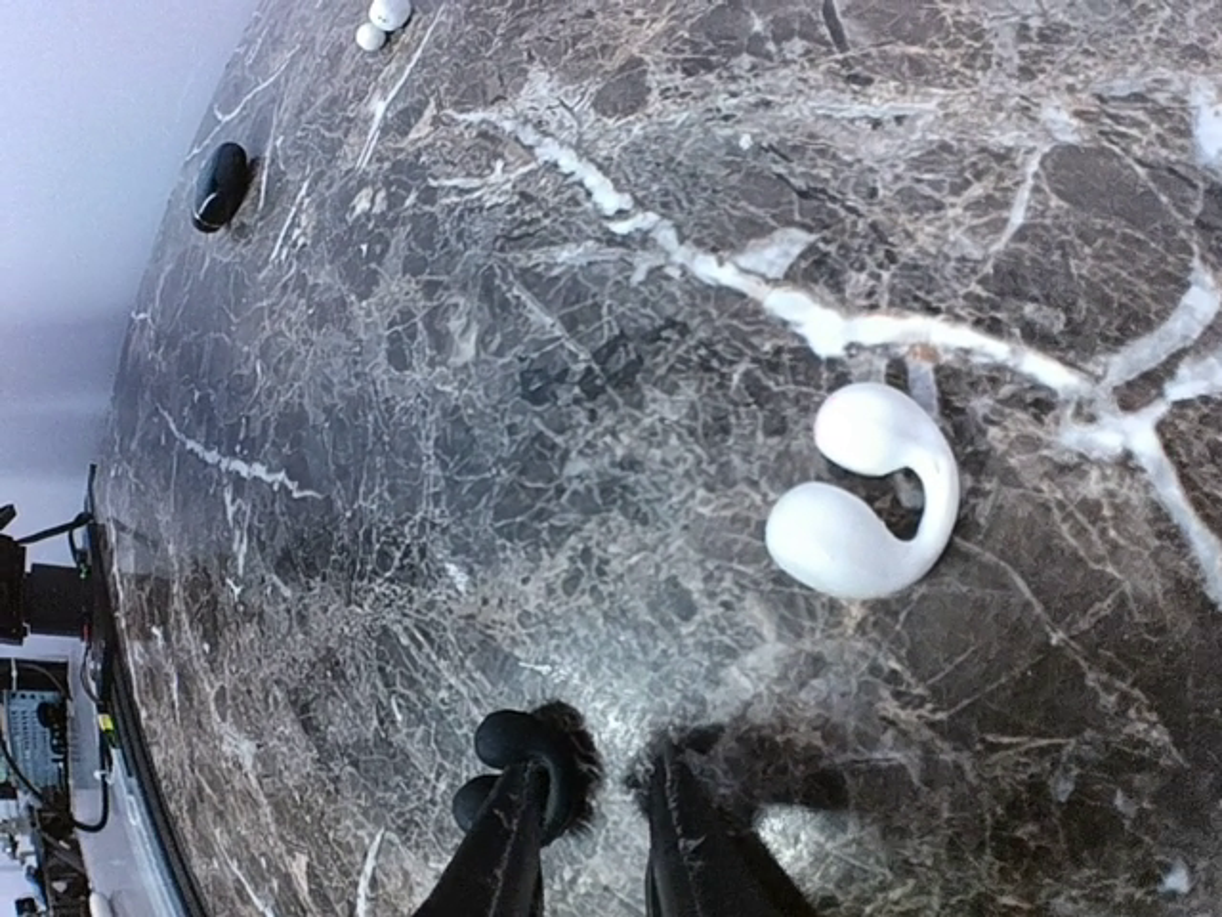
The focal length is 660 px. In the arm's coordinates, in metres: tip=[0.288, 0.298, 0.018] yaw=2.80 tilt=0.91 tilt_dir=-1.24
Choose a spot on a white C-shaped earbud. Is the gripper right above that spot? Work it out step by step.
White C-shaped earbud: at (825, 535)
Where the gripper would land: (633, 779)
Error right in the picture ≈ 0.038 m
Error up in the picture ≈ 0.038 m
Picture right, in the arm's axes = (cos(yaw), sin(yaw)) = (cos(2.80), sin(2.80)) = (-0.942, 0.335)
Picture up, in the arm's axes = (-sin(yaw), cos(yaw)) = (-0.335, -0.942)
Move = error right × picture right + error up × picture up = 0.038 × (-0.942, 0.335) + 0.038 × (-0.335, -0.942) = (-0.049, -0.023) m
New position = tip + move = (0.288, 0.298) + (-0.049, -0.023) = (0.239, 0.275) m
Distance to move = √((-0.049)² + (-0.023)²) = 0.054 m
Lined up (within 0.02 m)? 0.054 ≥ 0.02, so no
